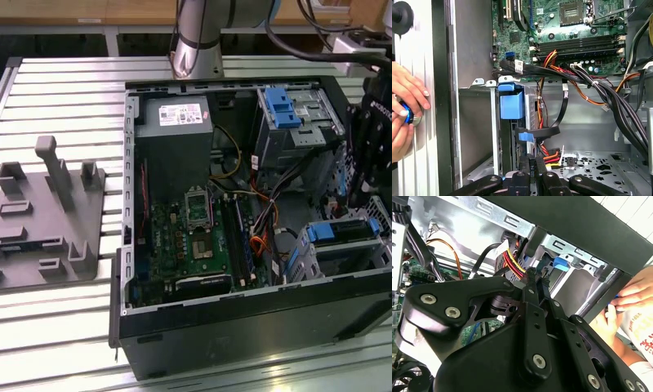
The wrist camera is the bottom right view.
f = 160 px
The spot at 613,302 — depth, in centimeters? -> The camera is 41.2 cm from the spot at 613,302.
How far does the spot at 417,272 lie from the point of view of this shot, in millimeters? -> Maybe 282 mm.
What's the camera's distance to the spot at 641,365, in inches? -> The spot at 641,365 sits about 24.2 in away.
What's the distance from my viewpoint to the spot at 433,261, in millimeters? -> Looks like 213 mm.
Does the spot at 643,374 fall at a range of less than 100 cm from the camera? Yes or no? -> yes
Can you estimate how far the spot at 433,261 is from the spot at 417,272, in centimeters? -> Straight line: 9.8 cm.
